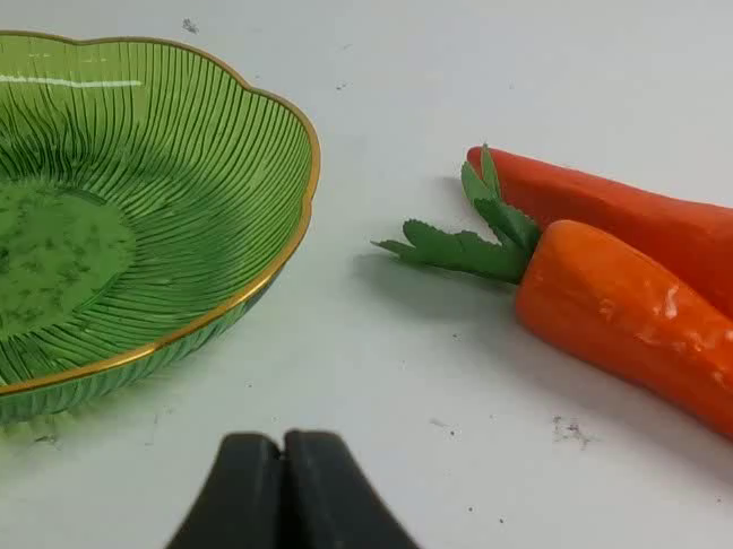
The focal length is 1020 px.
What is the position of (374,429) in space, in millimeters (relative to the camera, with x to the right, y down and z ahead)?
(2, 49, 328)

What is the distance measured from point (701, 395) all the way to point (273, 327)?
0.462 feet

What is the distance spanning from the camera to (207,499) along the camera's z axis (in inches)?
3.82

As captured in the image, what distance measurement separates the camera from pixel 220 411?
331 millimetres

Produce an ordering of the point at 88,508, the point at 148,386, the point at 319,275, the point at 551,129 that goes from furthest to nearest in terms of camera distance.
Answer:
1. the point at 551,129
2. the point at 319,275
3. the point at 148,386
4. the point at 88,508

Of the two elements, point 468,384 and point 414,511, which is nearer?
point 414,511

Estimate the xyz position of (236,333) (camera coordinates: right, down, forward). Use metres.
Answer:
(-0.046, 0.021, 0.362)

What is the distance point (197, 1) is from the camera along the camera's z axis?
1.975 ft

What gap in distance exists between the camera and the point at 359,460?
31.8 cm

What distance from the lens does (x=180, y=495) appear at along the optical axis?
0.992ft

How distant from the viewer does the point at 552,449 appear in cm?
32.7

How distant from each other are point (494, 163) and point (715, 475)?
162mm

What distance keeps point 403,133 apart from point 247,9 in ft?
0.55

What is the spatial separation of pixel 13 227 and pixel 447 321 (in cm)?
17.8

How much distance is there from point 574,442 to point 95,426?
15.0 centimetres

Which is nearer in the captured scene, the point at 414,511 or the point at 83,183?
the point at 414,511

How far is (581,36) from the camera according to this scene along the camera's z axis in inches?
22.74

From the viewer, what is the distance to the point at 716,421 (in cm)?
32.9

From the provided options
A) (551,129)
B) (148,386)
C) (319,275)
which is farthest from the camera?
(551,129)

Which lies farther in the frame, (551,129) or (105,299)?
(551,129)

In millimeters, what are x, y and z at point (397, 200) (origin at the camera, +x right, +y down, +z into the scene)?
(13, -31, 438)

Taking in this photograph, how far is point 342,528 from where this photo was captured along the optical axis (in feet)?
0.30

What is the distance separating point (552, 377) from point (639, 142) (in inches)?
6.83
